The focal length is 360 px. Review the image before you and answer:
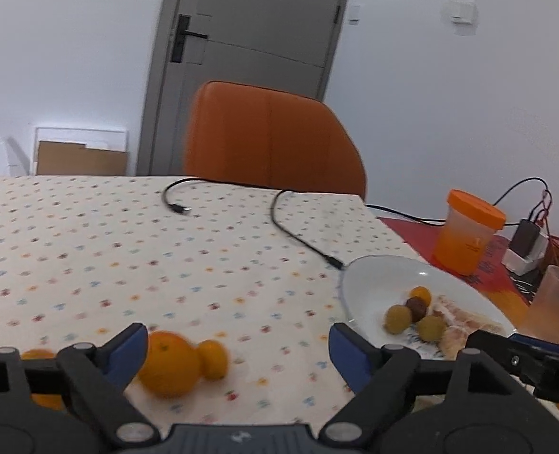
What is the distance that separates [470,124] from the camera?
38.75 inches

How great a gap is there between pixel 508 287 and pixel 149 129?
1.584m

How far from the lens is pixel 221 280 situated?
0.325 m

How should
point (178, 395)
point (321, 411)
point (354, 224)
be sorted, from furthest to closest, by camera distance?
point (354, 224) → point (321, 411) → point (178, 395)

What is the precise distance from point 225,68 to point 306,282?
1500 mm

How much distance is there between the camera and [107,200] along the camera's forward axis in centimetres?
41.8

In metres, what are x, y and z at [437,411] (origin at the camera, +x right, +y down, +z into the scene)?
(0.034, 0.038, 0.062)

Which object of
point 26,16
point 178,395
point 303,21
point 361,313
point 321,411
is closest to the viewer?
point 178,395

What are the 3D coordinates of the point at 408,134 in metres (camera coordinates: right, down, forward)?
(0.493, -0.352, 1.254)

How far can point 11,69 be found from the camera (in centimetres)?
119.0

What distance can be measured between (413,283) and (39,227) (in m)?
0.417

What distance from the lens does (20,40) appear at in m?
1.150

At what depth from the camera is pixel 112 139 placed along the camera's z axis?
152.9cm

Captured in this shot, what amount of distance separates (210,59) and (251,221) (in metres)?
1.368

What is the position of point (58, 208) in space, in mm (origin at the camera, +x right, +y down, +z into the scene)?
(-262, -25, 365)

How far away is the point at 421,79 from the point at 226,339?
1.256m

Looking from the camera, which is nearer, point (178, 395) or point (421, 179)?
point (178, 395)

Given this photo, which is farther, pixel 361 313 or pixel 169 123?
pixel 169 123

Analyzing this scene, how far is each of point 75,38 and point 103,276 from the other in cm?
154.3

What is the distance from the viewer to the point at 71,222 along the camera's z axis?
348mm

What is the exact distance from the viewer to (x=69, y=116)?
1.414 m

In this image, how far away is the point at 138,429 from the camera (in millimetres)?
56

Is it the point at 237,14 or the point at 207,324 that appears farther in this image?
the point at 237,14
